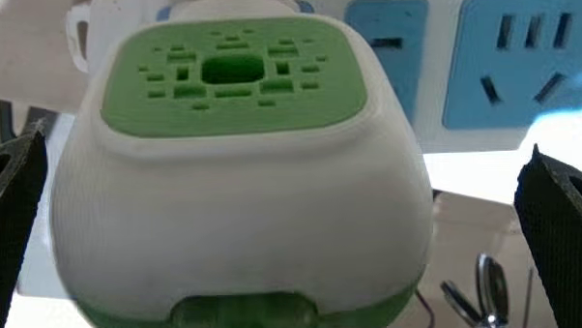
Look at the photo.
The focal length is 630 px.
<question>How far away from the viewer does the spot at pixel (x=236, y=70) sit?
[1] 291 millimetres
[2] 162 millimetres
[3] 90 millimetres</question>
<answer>3</answer>
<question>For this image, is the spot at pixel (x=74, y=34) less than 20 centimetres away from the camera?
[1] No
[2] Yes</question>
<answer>2</answer>
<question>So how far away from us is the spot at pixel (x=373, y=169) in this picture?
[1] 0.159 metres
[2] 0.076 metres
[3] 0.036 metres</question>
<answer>2</answer>
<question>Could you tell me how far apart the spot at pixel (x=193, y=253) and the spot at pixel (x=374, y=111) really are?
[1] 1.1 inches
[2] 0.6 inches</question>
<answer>1</answer>
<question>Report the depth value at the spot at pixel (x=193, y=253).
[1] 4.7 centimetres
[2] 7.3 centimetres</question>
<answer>2</answer>
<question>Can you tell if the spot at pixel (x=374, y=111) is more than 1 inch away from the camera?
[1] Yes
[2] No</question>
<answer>1</answer>
